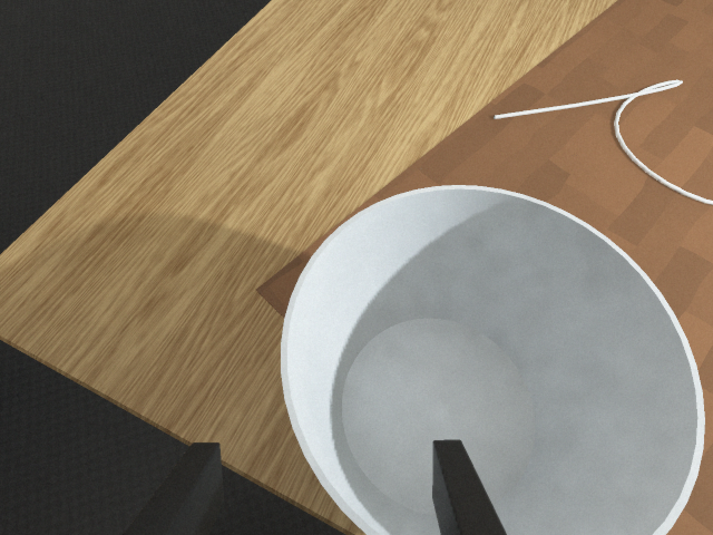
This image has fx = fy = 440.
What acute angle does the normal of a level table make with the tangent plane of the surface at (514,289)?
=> 13 degrees.
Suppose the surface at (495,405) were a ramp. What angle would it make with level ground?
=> 0 degrees.
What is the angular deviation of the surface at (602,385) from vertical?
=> 11 degrees.
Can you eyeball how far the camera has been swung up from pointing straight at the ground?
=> 31 degrees.
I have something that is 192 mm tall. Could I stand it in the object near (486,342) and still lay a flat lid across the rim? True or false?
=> False.
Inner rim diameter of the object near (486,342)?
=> 148 mm.
